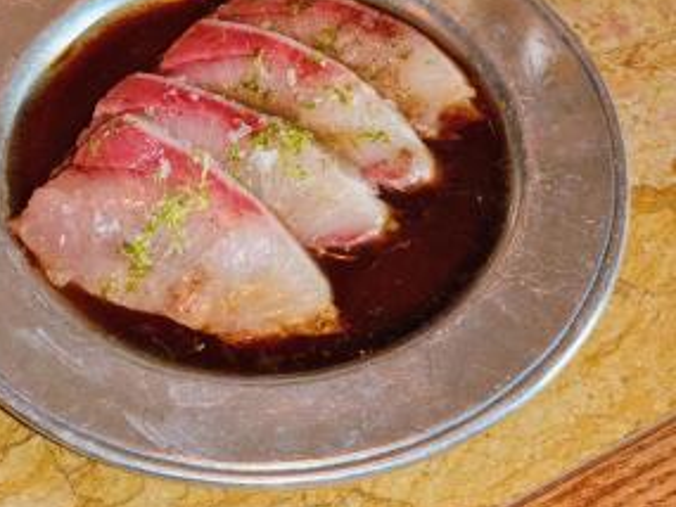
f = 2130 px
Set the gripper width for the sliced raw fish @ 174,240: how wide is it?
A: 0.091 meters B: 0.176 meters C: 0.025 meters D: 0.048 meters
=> D: 0.048 meters
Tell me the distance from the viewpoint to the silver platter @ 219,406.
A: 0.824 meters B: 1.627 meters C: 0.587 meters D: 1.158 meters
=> C: 0.587 meters
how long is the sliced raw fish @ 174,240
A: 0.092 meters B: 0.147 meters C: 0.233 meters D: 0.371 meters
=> A: 0.092 meters
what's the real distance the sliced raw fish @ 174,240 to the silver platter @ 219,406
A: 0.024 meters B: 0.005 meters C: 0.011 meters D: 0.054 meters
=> D: 0.054 meters
